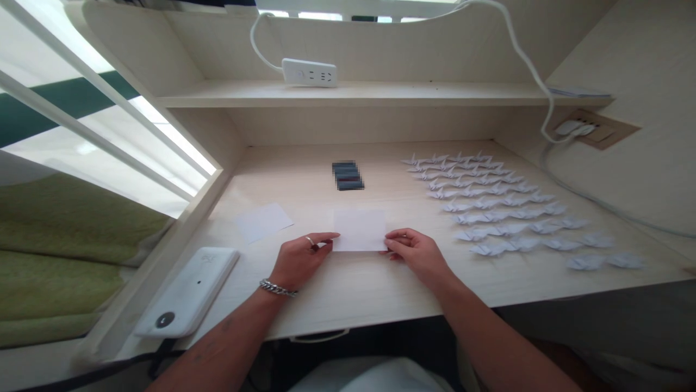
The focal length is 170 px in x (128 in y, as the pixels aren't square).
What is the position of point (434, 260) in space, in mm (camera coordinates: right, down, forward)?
(118, 126, 256)

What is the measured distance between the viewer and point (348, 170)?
50.9 cm

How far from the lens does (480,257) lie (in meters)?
0.334

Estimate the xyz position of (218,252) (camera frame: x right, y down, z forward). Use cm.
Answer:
(-23.6, 12.8, 29.7)

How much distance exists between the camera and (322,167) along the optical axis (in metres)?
0.553

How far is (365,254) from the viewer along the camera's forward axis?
0.311 metres

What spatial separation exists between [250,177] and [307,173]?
0.161m

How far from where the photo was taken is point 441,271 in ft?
0.817

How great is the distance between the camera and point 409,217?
0.407 m

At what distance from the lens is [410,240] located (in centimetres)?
30.8

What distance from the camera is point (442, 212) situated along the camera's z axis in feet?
1.376

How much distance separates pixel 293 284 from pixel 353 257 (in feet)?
0.352

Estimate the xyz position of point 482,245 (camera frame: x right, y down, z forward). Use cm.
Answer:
(25.2, 12.9, 34.0)

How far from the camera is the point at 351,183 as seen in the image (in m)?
0.477
